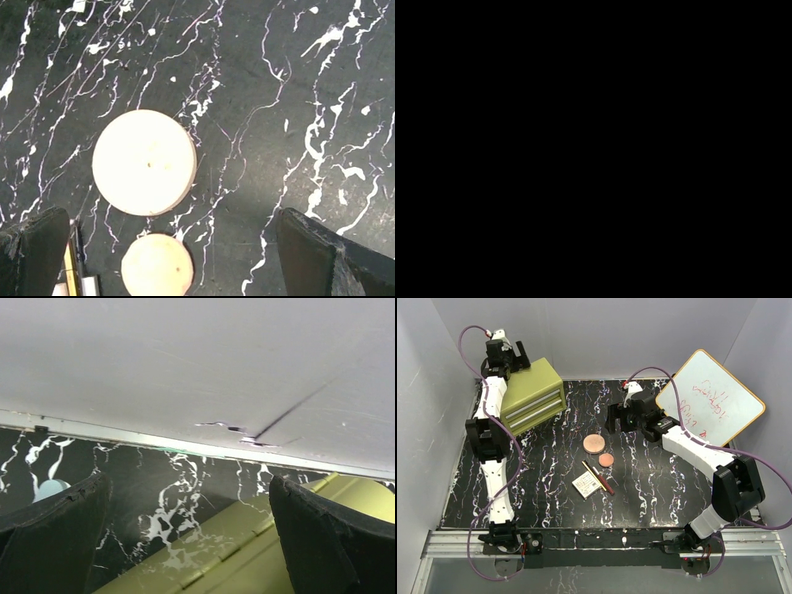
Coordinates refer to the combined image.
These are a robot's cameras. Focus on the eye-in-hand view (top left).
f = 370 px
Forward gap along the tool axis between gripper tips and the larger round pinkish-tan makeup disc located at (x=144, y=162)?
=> 12.1 cm
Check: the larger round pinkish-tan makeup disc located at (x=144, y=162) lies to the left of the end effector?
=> yep
